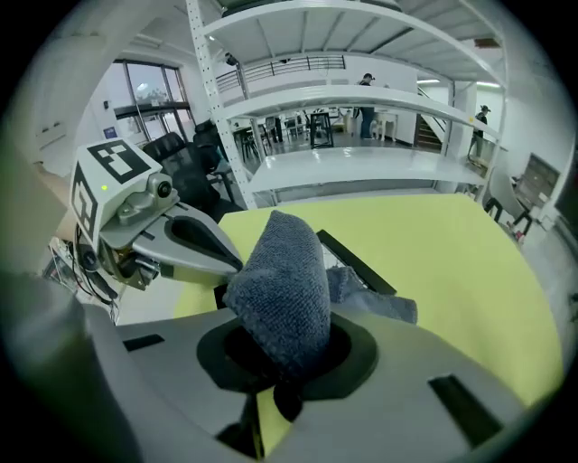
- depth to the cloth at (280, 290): 61 millimetres
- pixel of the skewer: not in the image
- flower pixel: not in the image
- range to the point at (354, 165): 714 millimetres
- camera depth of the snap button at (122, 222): not in view
